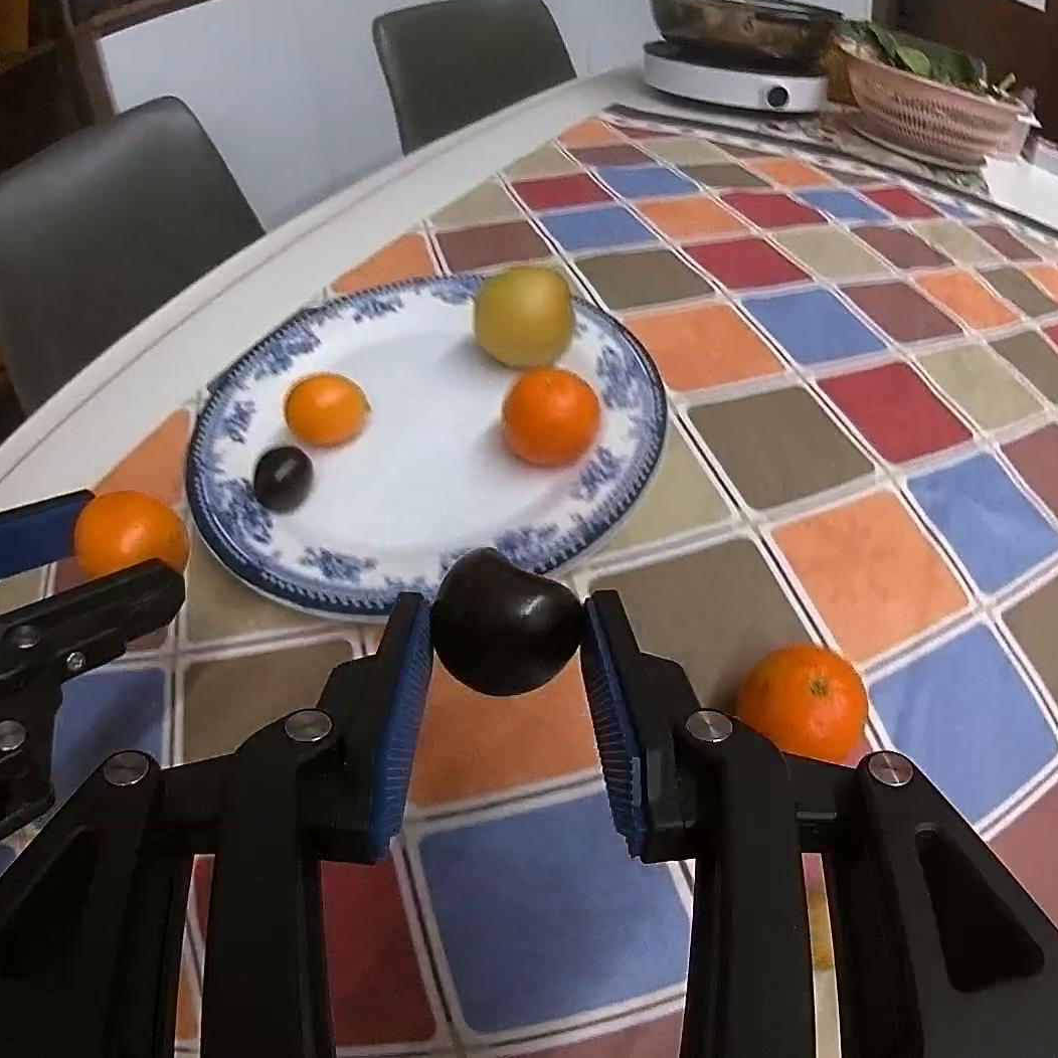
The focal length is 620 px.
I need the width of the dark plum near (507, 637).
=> 29 millimetres or so.
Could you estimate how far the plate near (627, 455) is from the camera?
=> It's roughly 242 millimetres from the lens.
